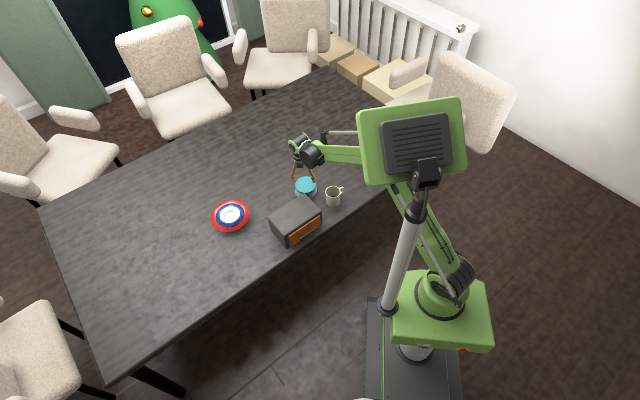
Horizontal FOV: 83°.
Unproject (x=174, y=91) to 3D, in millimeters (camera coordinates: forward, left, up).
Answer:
(2905, 1164, 868)

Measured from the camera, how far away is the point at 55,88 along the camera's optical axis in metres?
3.24

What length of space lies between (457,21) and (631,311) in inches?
91.86

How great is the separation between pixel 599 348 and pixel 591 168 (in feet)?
4.60

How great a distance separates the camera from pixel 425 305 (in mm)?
1422

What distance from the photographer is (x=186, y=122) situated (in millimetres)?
2680

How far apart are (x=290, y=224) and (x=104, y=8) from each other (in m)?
3.03

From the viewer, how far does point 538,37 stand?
103.51 inches

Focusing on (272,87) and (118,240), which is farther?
(272,87)

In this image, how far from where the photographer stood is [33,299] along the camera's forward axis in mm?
2407

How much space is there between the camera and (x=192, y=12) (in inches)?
126.81

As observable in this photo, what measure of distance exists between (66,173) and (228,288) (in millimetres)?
1610

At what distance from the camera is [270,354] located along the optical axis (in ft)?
7.06

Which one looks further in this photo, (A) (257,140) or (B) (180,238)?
(A) (257,140)

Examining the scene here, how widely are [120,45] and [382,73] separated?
2046 mm

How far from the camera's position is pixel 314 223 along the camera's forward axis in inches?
67.06

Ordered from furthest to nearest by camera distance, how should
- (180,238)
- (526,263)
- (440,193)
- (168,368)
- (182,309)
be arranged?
(440,193) → (526,263) → (168,368) → (180,238) → (182,309)

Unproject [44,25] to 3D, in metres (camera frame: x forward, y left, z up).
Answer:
(2.915, 2.212, 1.401)

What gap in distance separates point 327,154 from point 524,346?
5.528ft

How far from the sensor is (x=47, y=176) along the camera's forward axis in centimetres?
239.9

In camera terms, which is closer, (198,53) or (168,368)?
(168,368)

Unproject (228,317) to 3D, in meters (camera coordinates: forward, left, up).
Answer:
(2.293, 0.578, -0.742)

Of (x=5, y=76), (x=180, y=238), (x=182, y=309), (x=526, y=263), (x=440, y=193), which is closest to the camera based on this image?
(x=182, y=309)
